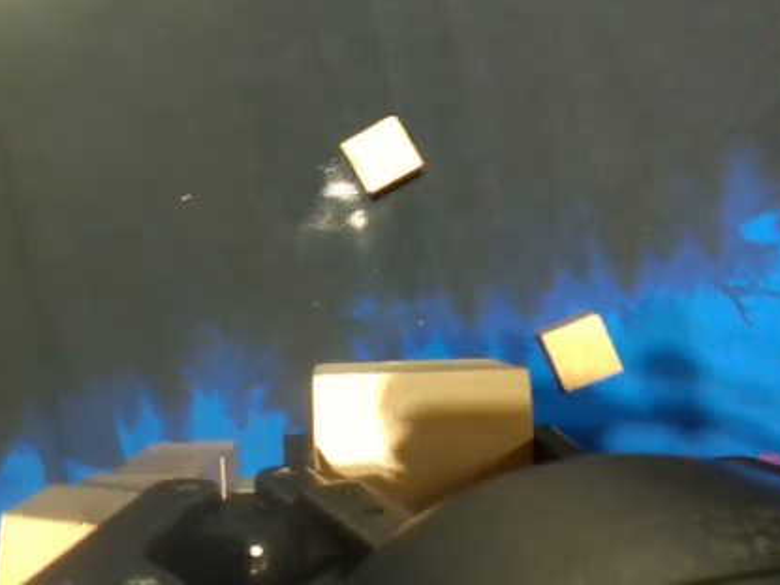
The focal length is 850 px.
A gripper closing on the small block seen at x=577, y=347 needs an opening of about 31 millimetres.
Of the cube seen at x=61, y=516 and the small block seen at x=577, y=347, the more remote from the camera is the small block.
